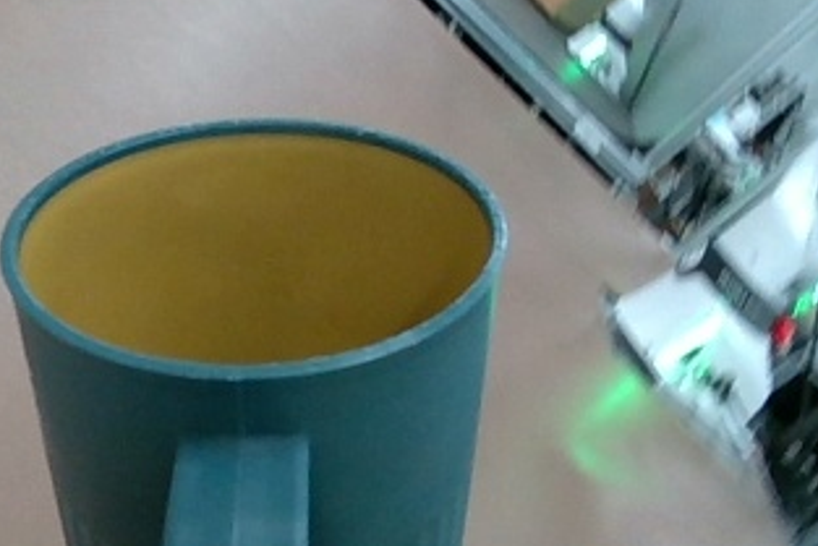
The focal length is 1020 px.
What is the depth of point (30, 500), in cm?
39.4
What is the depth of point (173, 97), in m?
0.755
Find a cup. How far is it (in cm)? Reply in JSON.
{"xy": [254, 301], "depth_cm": 21.2}
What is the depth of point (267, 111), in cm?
87.8
